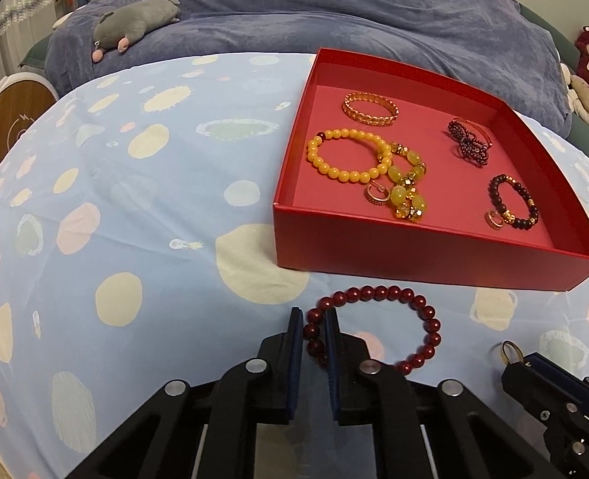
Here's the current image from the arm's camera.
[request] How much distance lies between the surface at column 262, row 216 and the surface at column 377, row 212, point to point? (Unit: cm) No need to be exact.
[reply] 7 cm
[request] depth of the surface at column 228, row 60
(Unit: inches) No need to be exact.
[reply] 13 in
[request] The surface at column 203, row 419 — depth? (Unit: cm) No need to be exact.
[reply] 7 cm
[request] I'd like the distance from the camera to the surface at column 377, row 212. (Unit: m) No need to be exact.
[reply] 0.16 m
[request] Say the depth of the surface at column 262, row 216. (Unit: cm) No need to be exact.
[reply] 16 cm
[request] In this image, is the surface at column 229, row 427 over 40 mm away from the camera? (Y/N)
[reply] Y
